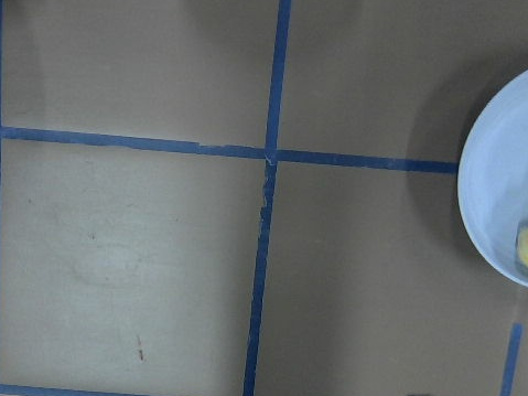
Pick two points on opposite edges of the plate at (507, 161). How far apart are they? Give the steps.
True size ≈ 15.8 cm
Edge pixels: (506, 85), (506, 276)
Size in the image = 276 - 85 = 191 px
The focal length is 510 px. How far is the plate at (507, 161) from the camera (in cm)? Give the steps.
Depth = focal length · true size / size in the image = 510 · 15.8 / 191 = 42.2 cm
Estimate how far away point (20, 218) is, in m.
0.456
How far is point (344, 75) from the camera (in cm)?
43.4
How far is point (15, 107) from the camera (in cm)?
44.0
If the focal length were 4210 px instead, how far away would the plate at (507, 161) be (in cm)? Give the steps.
Depth = focal length · true size / size in the image = 4210 · 15.8 / 191 = 348.3 cm
